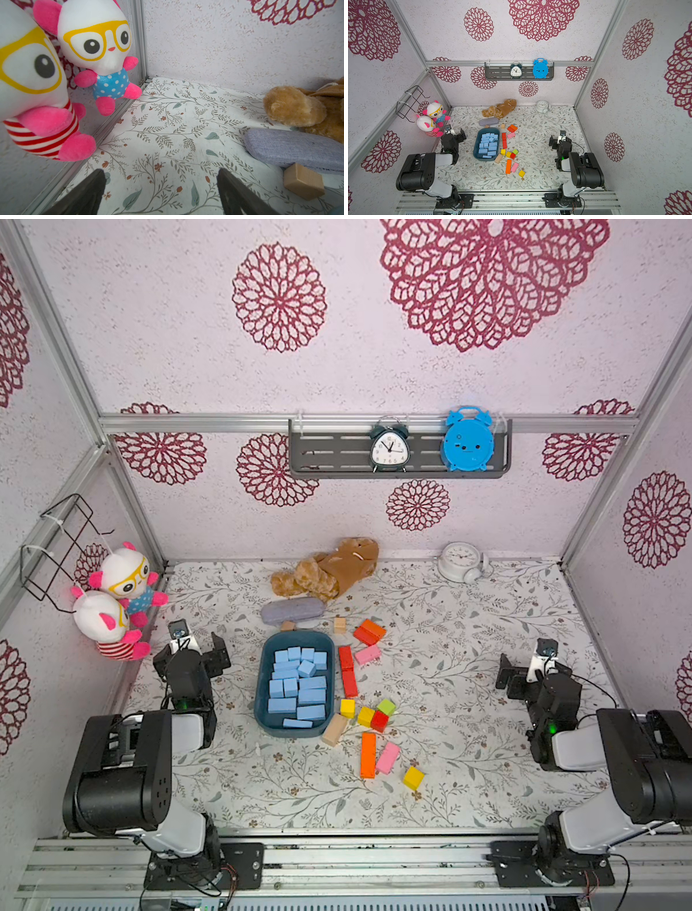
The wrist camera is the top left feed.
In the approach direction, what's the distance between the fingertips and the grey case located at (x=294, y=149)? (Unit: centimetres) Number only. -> 7.9
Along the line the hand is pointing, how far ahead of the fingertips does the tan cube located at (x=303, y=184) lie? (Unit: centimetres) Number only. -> 4.1
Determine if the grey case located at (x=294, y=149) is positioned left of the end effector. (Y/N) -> N
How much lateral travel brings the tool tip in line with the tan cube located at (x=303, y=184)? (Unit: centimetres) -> 19.6 to the right
